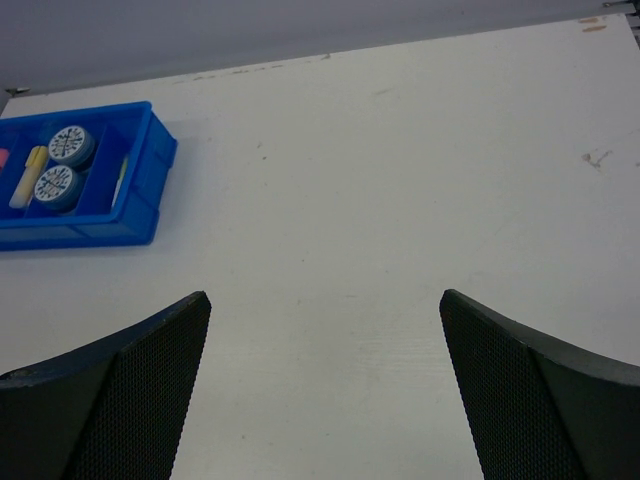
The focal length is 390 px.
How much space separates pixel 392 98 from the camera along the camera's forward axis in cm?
58.8

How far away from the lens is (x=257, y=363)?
45.7 cm

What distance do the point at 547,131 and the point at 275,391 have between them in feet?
1.555

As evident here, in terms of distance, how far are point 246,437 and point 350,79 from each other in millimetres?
527

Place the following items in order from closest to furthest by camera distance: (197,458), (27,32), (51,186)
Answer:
(197,458) → (51,186) → (27,32)

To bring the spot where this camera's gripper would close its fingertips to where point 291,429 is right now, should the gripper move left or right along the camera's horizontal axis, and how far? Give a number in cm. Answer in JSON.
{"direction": "left", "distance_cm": 3.8}

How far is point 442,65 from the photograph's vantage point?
59.7 cm

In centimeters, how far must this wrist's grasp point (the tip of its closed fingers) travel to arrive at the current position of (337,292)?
32.8

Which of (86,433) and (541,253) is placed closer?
(86,433)

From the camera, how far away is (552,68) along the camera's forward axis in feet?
1.818

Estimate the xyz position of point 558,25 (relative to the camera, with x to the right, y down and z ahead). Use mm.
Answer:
(348, -333, 587)

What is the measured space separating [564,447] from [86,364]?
96mm

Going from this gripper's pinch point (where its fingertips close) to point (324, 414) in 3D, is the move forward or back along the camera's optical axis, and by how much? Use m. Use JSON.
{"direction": "forward", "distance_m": 0.270}

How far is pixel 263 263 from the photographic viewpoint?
51.2cm

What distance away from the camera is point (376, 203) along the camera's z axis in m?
0.517

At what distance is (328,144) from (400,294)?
249mm

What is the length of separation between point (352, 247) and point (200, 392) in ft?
0.819

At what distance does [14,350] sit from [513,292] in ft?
2.123

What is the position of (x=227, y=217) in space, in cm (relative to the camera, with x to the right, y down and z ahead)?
(-14.2, -4.0, 55.4)

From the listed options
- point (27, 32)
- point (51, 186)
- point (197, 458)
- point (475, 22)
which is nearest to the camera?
point (197, 458)

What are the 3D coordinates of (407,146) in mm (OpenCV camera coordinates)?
(110, -138, 546)

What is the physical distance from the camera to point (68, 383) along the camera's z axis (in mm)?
71

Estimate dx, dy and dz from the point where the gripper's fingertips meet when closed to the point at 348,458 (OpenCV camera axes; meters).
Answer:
(0.022, 0.198, 0.248)

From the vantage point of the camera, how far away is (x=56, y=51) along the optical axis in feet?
2.365

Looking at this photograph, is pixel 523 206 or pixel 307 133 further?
pixel 307 133

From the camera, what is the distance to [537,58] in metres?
0.567

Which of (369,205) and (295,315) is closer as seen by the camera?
(295,315)
